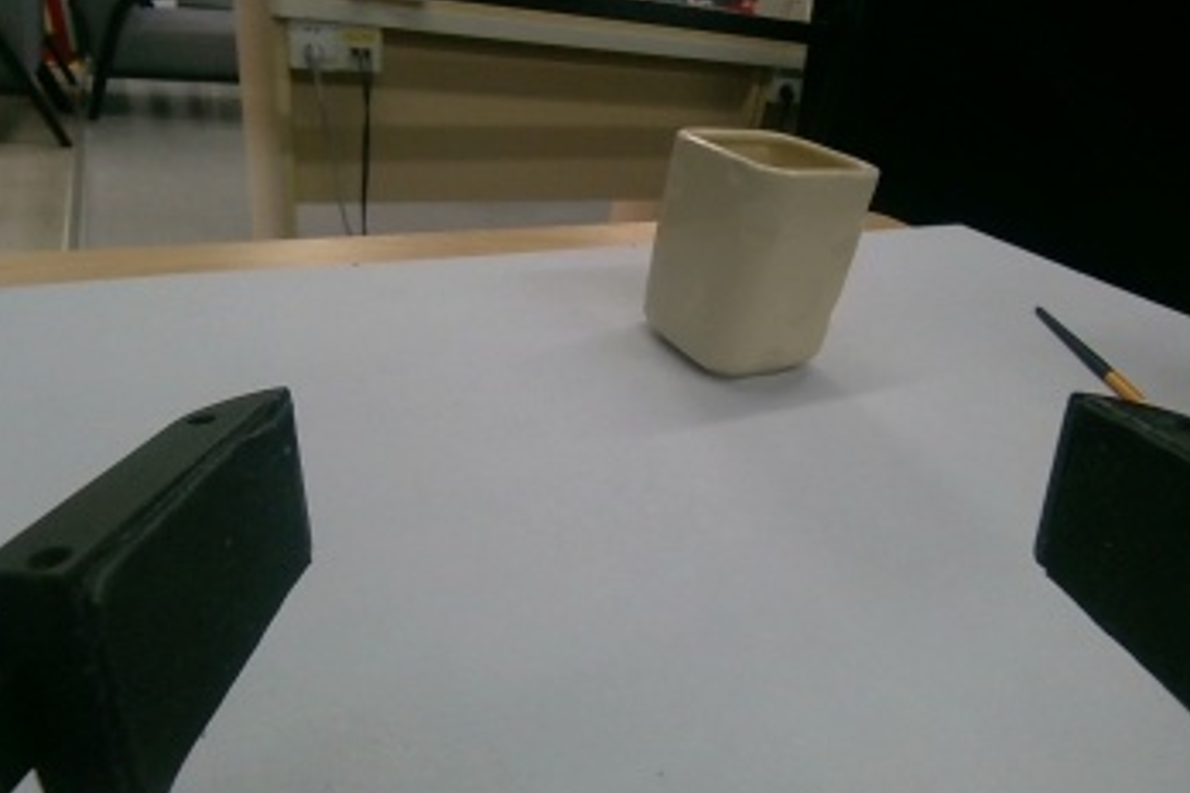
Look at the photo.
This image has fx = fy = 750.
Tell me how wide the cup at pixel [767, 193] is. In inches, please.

Around 3.8 in, I'd say.

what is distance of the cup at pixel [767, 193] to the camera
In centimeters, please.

Depth: 32.7 cm.

